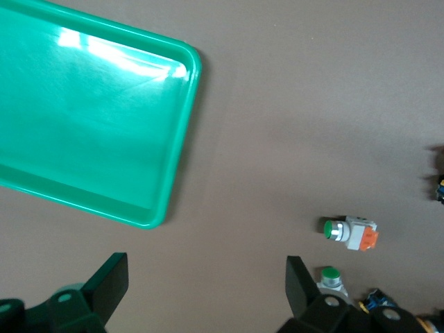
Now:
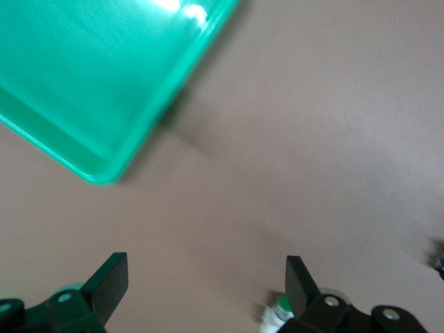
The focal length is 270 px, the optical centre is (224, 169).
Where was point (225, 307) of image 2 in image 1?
[283, 295]
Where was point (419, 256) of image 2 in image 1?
[419, 194]
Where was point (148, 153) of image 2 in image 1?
[179, 193]
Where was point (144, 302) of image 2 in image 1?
[217, 314]
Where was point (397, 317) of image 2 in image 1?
on the gripper
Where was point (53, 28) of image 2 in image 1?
[90, 133]
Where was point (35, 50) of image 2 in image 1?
[82, 152]
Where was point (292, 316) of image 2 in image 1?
[337, 281]
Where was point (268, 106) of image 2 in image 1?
[250, 127]
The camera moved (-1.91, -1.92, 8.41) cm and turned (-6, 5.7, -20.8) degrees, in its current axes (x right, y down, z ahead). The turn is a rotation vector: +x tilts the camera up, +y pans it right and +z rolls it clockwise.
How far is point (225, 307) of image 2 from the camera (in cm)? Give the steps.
In image 1: (283, 295)
Lens distortion: small
With the camera's turn undone = (283, 295) rotated by (6, -5.7, 20.8) degrees = (213, 269)
Disparity in y = 269 - 307 = -38 px
Pixels from centre = 269 - 169 = 100 px
Depth = (focal length * move down - pixels from centre * move ahead) / disparity = (270 * (-1.92) - 100 * 8.41) / (-38) = (-518.4 - 841) / (-38) = -1359.4 / (-38) = 35.8 cm
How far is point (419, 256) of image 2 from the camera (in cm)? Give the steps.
In image 1: (419, 194)
Lens distortion: small
With the camera's turn undone = (419, 194) rotated by (6, -5.7, 20.8) degrees = (364, 223)
Disparity in x = 364 - 419 = -55 px
Pixels from centre = 364 - 224 = 140 px
Depth = (focal length * move right - pixels from centre * move ahead) / disparity = (270 * (-1.91) - 140 * 8.41) / (-55) = (-515.7 - 1177.4) / (-55) = -1693.1 / (-55) = 30.8 cm
